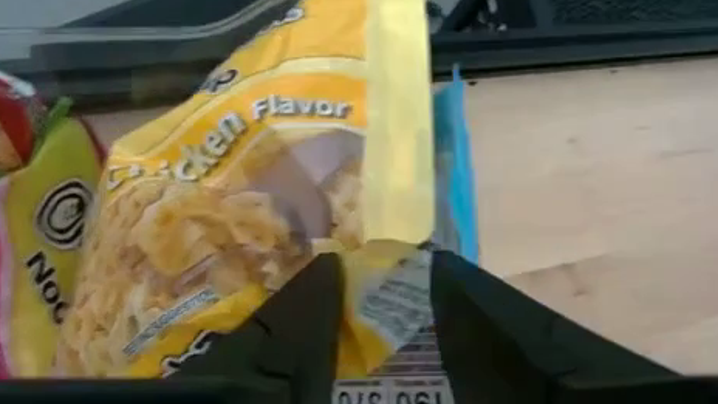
Q: Which has more distance from the camera: the point at (x=101, y=85) or the yellow chicken-flavor noodle packet @ (x=253, y=212)?
A: I think the point at (x=101, y=85).
Q: Need depth of the point at (x=650, y=42) from the camera. Give it in cm.
A: Looks like 31.9 centimetres.
Q: how far is it the point at (x=650, y=42) to the yellow chicken-flavor noodle packet @ (x=253, y=212)
Give it in cm.
A: That's roughly 31.0 centimetres.
Q: how far away is the point at (x=205, y=249) from the camera in this shot
Give it in cm.
A: The camera is 11.3 centimetres from the point at (x=205, y=249).
